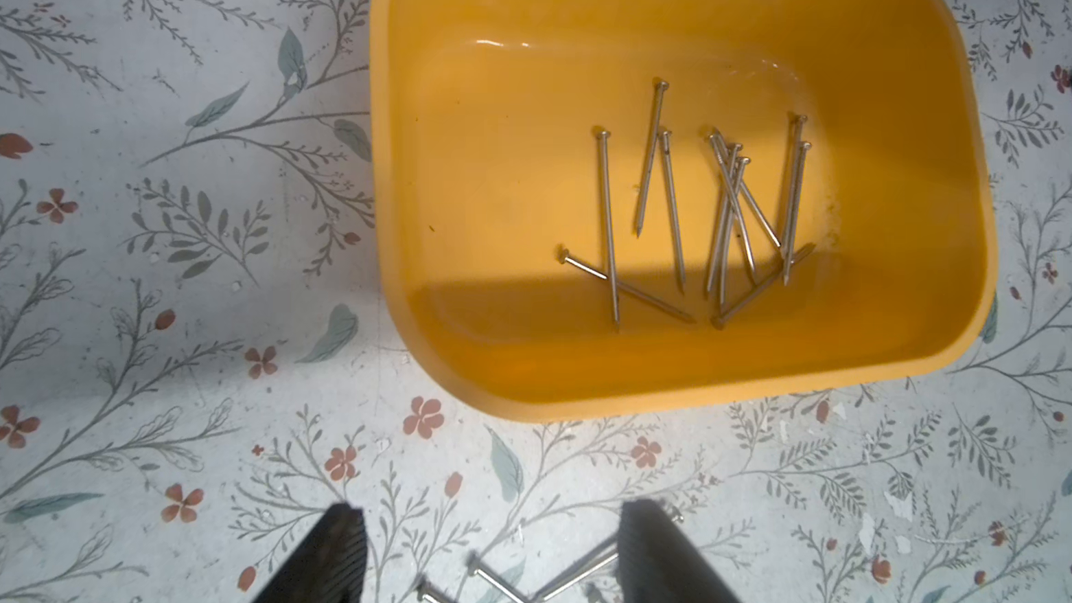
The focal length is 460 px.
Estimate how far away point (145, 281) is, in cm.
17.8
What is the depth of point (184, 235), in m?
0.182
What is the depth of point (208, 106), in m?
0.189
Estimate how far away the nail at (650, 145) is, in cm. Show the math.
Real size ≈ 7.2 cm
Endpoints: (635, 230), (662, 81)
Apparent size = √((662 − 635)² + (230 − 81)²) = 151 px
Distance = focal length × real size / apparent size = 460 × 7.2 / 151 = 21.9 cm
